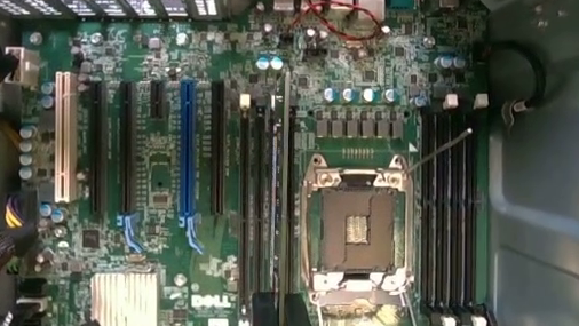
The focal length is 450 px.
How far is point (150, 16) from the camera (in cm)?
30.3
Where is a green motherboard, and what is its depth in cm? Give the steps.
Position in the image: (167, 229)
Opposite edges: (23, 179), (485, 179)
Apparent size = 485 - 23 = 462 px
Real size ≈ 32.0 cm
Distance = focal length * real size / apparent size = 450 * 32.0 / 462 = 31.2 cm
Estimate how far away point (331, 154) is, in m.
0.312
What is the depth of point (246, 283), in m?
0.306
